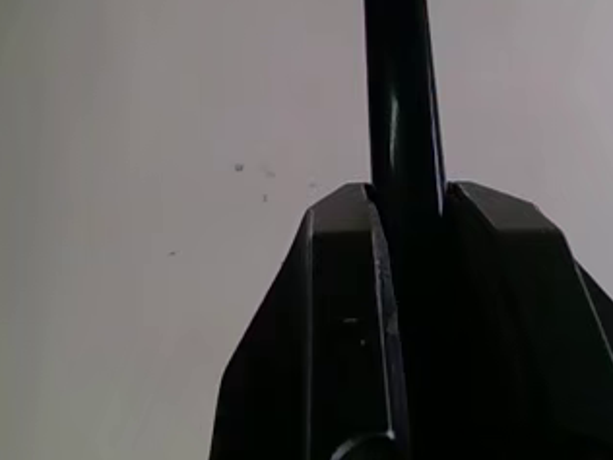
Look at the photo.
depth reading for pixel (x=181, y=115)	19 centimetres.
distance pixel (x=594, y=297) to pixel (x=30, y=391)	13 centimetres.
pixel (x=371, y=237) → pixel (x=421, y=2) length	4 centimetres.
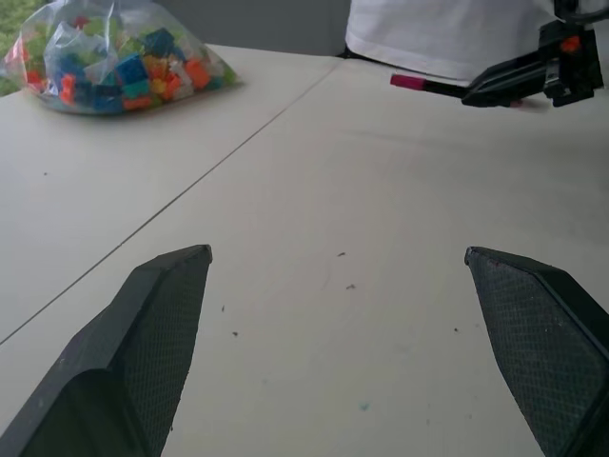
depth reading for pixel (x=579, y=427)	6 centimetres.
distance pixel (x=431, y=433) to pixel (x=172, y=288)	14 centimetres.
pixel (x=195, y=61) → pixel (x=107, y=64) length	9 centimetres.
